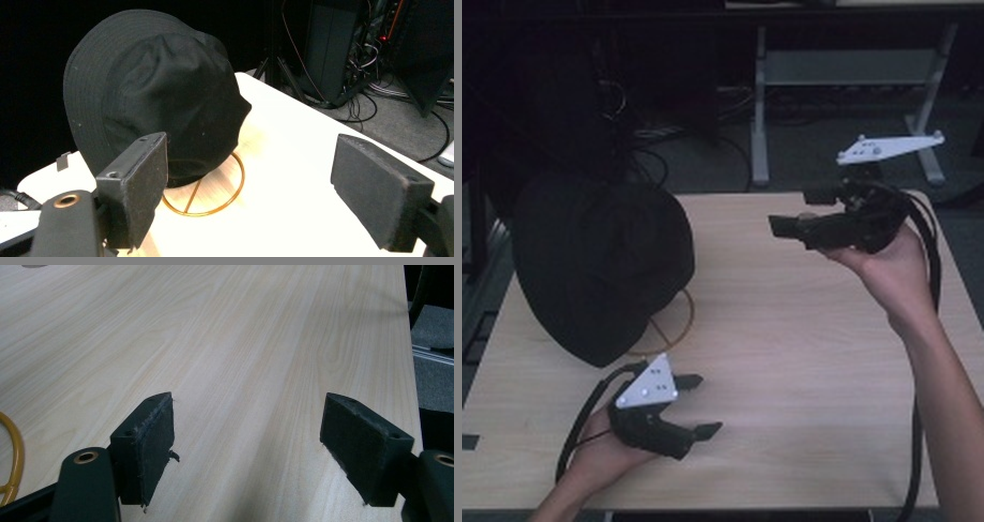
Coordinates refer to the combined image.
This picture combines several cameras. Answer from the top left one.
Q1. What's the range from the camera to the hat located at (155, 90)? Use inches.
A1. The hat located at (155, 90) sits about 8.8 in away.

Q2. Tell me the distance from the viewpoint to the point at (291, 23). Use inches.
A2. The camera is 54.4 in from the point at (291, 23).

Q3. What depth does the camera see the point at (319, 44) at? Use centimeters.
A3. Looks like 132.7 cm.

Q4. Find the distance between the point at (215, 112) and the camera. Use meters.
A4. Close to 0.258 m.

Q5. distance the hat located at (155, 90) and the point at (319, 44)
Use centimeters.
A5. Somewhere around 133.1 cm.

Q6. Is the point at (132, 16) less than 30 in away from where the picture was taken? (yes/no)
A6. yes

